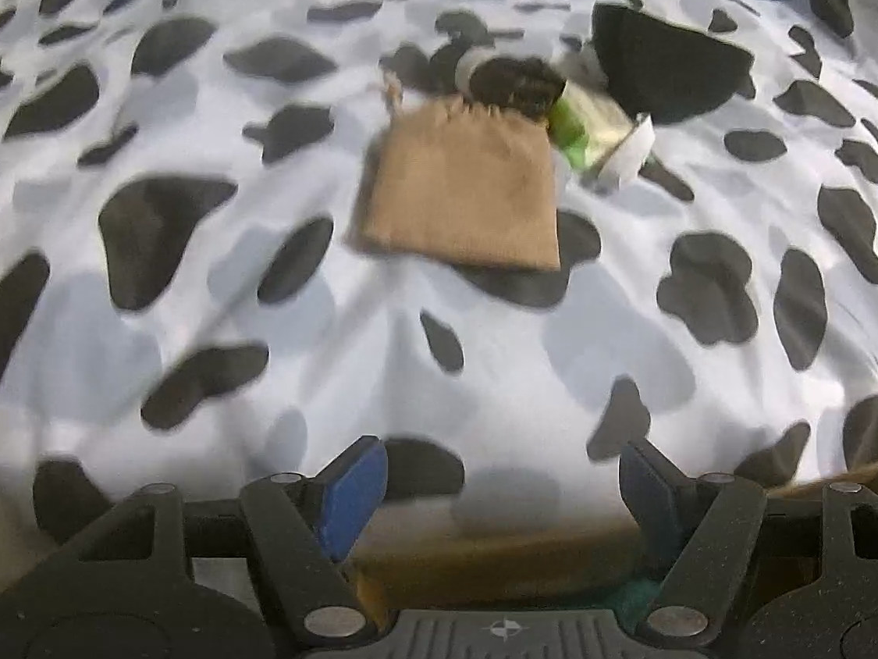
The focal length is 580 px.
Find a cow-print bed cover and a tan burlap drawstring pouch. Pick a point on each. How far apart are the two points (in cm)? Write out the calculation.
Cow-print bed cover: at (129, 287), depth: about 24.1 cm
Tan burlap drawstring pouch: at (463, 182), depth: about 28.9 cm
Offset across the image: about 17.1 cm
Depth offset = 28.9 - 24.1 = 4.8 cm
Straight-line distance = sqrt(offset across the image^2 + depth offset^2) = sqrt(17.1^2 + 4.8^2) = 17.8 cm
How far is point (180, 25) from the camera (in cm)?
35.6
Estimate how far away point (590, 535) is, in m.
0.211
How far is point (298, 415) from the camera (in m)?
0.224
